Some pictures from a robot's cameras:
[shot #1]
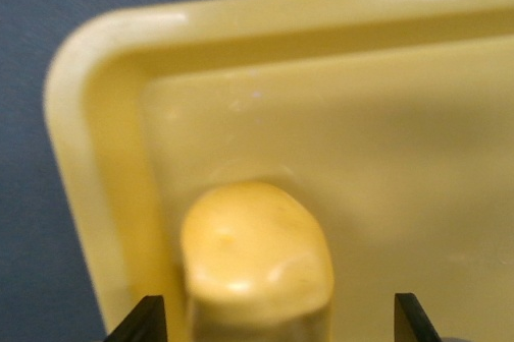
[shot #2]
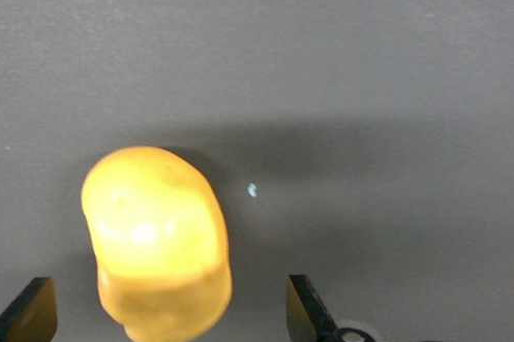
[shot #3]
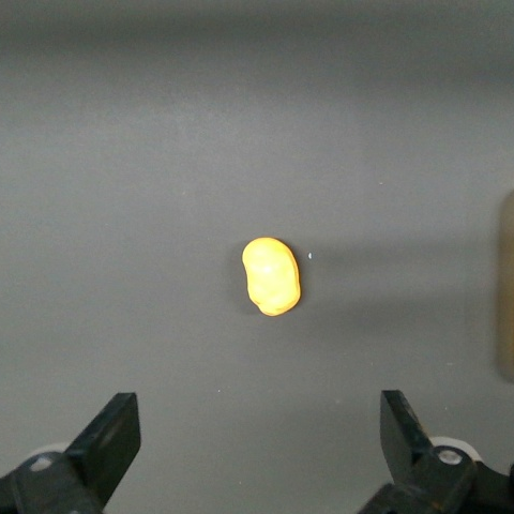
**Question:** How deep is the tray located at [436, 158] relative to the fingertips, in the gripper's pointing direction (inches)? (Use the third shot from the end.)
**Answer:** 1.4 inches

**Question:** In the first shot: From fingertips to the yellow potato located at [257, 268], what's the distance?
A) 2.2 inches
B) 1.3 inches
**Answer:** B)

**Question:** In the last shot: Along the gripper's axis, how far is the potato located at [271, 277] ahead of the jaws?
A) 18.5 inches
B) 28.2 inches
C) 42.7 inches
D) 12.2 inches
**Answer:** D)

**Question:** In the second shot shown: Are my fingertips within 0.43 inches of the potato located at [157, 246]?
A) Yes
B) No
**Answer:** B)

